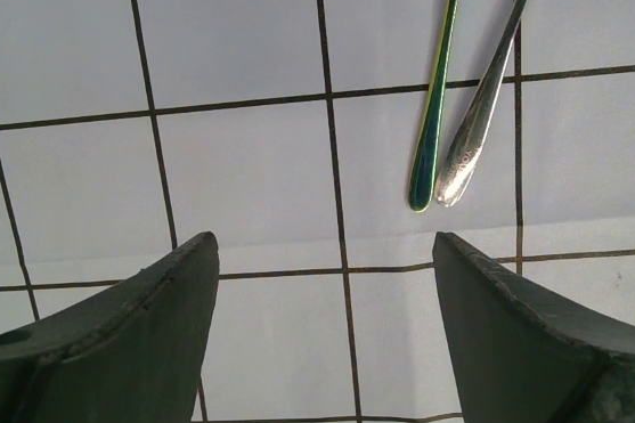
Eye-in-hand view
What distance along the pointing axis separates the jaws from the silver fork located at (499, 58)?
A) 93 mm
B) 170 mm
A
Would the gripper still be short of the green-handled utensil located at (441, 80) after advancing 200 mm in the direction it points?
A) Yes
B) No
B
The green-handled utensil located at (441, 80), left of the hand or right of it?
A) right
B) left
A
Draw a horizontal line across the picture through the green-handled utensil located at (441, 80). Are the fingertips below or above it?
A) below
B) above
A
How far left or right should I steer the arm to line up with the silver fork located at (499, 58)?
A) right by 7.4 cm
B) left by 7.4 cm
A
